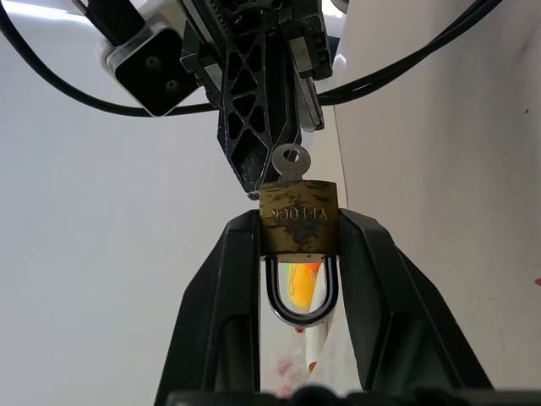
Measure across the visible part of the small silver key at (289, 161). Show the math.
True size ≈ 1.2 cm
Edges: (272, 163), (310, 160)
Size in the image = √((310 − 272)² + (163 − 160)²) = 38 px
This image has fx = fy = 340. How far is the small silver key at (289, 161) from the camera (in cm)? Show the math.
Distance = focal length × true size / size in the image = 340 × 1.2 / 38 = 10.7 cm
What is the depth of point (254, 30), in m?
0.13
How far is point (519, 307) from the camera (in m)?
0.16
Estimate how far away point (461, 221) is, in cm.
21.0
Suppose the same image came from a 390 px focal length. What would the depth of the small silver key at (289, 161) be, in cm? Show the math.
Distance = focal length × true size / size in the image = 390 × 1.2 / 38 = 12.3 cm
